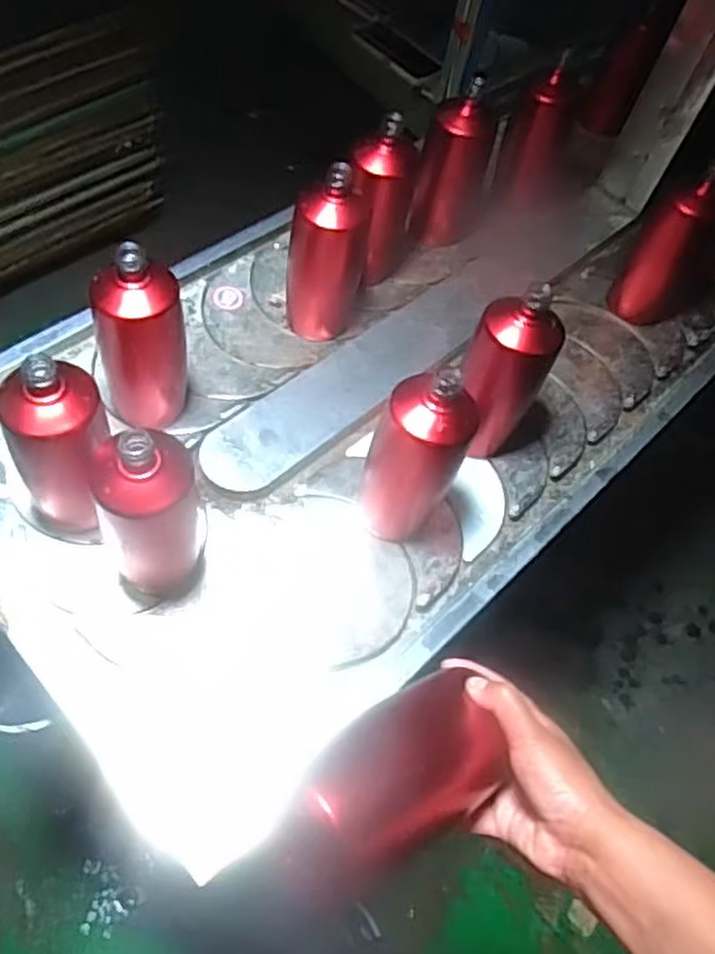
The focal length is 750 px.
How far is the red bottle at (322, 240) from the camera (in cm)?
82.1
